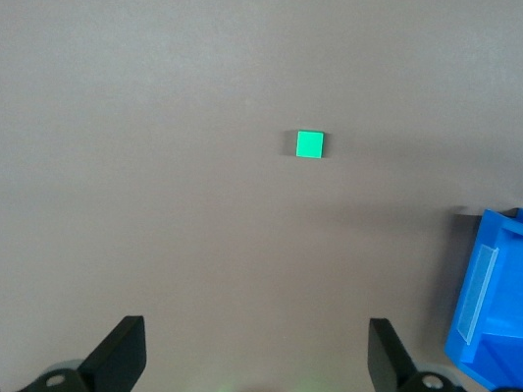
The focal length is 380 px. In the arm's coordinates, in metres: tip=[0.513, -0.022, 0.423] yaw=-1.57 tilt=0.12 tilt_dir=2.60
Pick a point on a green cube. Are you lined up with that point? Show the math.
Green cube: at (310, 140)
Going straight down, the gripper lands at: (292, 185)
Gap right in the image ≈ 0.027 m
Gap up in the image ≈ 0.068 m
Image right, in the arm's axes = (cos(yaw), sin(yaw)) = (cos(-1.57), sin(-1.57)) = (0.001, -1.000)
Image up, in the arm's axes = (-sin(yaw), cos(yaw)) = (1.000, 0.001)
Move = gap right * image right + gap up * image up = 0.027 * (0.001, -1.000) + 0.068 * (1.000, 0.001) = (0.068, -0.027) m
New position = tip + move = (0.513, -0.022) + (0.068, -0.027) = (0.581, -0.049) m
Distance to move = sqrt(0.068^2 + (-0.027)^2) = 0.073 m
Lined up (within 0.02 m)? 0.073 >= 0.02, so no
